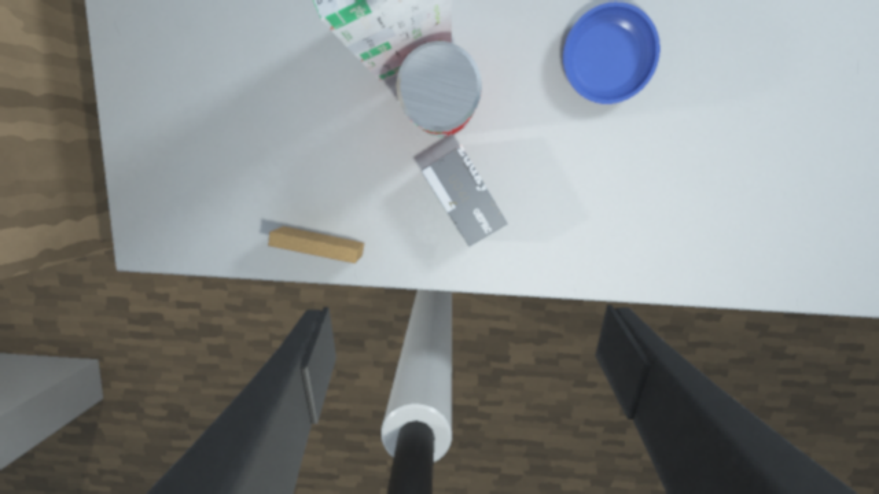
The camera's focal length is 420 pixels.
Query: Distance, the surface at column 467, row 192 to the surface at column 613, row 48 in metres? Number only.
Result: 0.22
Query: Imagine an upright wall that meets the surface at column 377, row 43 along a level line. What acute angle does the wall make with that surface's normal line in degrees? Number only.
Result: 90
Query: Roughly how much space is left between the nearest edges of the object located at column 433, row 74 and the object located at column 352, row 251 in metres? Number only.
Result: 0.15
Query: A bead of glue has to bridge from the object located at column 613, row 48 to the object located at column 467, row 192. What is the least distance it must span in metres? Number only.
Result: 0.13
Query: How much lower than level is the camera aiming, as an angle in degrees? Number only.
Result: 78
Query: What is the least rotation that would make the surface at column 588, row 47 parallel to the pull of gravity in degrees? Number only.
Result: 90
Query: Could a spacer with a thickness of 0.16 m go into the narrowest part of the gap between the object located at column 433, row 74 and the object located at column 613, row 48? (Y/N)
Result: N
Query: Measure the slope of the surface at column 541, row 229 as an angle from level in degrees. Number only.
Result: 0
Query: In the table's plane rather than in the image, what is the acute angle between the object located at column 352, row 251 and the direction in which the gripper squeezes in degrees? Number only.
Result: 11
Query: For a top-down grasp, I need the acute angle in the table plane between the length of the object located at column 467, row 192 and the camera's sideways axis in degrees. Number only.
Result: 58
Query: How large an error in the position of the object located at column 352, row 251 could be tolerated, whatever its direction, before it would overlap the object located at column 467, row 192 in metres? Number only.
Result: 0.11
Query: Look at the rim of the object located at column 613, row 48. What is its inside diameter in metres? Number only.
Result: 0.09
